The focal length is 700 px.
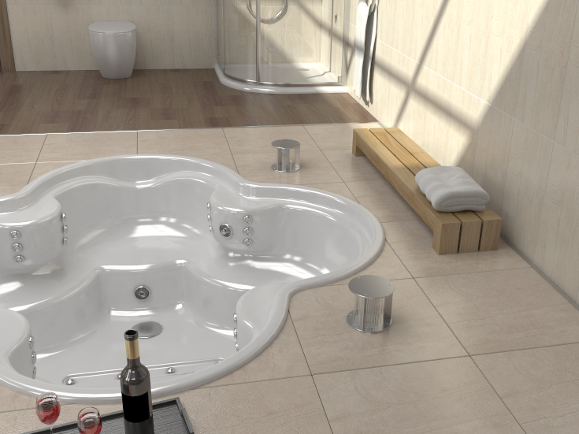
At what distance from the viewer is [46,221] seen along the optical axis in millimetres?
3153

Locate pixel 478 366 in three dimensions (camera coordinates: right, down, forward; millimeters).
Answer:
(570, 451, 2080)

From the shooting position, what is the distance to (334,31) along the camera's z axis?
5.00 meters

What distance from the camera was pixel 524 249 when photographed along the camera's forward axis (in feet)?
9.04

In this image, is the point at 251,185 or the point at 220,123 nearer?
the point at 251,185

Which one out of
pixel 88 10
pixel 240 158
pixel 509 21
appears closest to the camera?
pixel 509 21

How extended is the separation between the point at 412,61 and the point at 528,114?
50.7 inches

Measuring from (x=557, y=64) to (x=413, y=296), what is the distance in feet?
3.20

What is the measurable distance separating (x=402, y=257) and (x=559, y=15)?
106 cm

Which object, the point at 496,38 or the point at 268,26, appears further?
the point at 268,26

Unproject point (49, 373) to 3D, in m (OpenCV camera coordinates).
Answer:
(-1.03, 0.68, 3.09)

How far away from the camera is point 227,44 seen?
5220 millimetres

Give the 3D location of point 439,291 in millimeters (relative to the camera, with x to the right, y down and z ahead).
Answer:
(539, 267, 2492)

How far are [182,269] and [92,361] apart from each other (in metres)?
0.63

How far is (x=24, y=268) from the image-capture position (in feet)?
10.5

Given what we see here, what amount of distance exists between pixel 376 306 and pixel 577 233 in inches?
30.5

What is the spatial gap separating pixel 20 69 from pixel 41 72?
159mm

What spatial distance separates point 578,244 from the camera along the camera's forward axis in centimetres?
238

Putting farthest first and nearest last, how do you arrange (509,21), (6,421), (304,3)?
(304,3) > (509,21) > (6,421)

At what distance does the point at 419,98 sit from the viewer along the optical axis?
3.76m

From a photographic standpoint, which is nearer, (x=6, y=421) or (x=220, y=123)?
(x=6, y=421)

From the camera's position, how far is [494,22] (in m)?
2.87

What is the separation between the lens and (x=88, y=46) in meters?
5.58
